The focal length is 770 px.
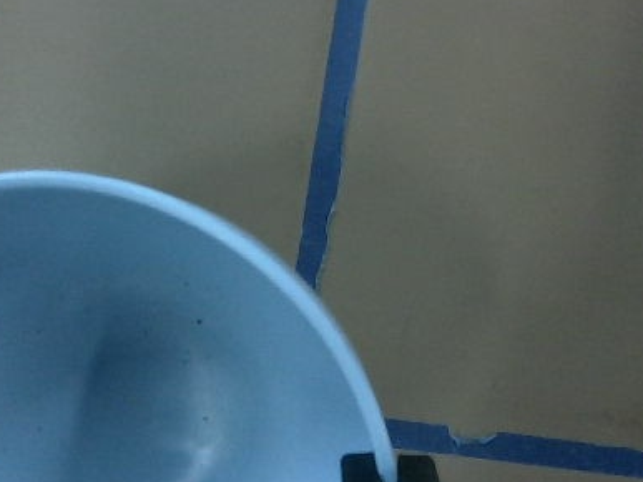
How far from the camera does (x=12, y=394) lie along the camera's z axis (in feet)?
0.672

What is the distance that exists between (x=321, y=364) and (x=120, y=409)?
2.64 inches

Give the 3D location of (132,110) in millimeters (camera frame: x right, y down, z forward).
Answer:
(-62, -42, 250)

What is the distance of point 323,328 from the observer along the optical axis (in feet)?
0.546

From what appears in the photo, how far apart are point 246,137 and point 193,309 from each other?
0.231 feet

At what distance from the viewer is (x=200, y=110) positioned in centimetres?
25.2

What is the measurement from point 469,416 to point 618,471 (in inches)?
2.19

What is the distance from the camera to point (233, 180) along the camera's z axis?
253mm

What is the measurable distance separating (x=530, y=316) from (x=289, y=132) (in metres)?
0.102

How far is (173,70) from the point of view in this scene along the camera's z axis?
0.822 ft

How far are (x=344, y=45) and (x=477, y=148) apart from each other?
0.184 ft

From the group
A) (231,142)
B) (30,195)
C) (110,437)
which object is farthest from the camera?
(231,142)

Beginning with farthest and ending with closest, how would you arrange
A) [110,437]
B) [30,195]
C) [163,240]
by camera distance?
[110,437] → [163,240] → [30,195]

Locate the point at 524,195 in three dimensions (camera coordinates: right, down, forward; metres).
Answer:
(0.068, -0.015, 0.259)

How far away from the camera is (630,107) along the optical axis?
25.9 centimetres

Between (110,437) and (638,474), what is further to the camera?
(638,474)

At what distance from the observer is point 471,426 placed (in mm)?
261

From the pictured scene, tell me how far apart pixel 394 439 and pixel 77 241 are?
13.0 centimetres

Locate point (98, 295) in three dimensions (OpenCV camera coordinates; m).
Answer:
(-0.058, 0.014, 0.203)

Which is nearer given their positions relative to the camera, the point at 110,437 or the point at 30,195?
the point at 30,195

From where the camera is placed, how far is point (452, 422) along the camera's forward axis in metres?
0.261

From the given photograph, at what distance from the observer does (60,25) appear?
0.248 meters

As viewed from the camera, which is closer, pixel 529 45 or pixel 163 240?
pixel 163 240
